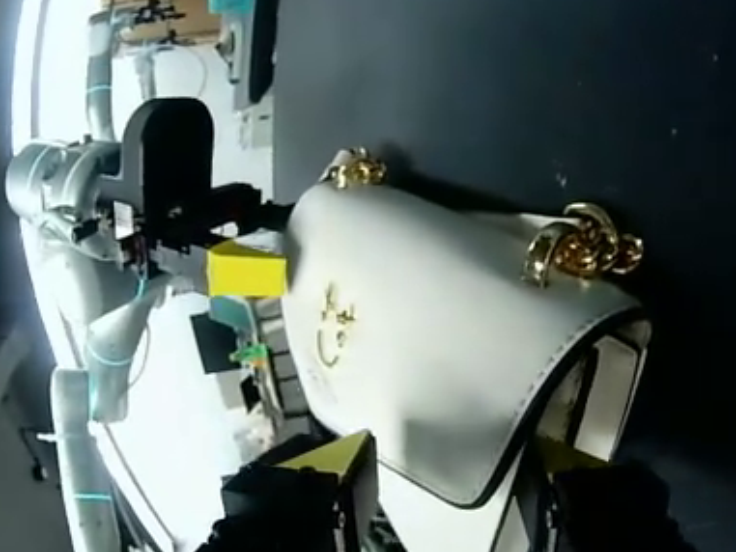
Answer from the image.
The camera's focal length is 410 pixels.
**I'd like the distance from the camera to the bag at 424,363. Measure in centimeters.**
Maybe 11.8 centimeters.

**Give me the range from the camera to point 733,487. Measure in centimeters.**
6.8 centimeters, roughly.

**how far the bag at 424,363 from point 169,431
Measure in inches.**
Estimated: 159.2 inches.

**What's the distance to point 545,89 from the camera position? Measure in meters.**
Depth: 0.124 meters.

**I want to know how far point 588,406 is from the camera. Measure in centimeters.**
10.1 centimeters.

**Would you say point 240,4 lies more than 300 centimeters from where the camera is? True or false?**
false

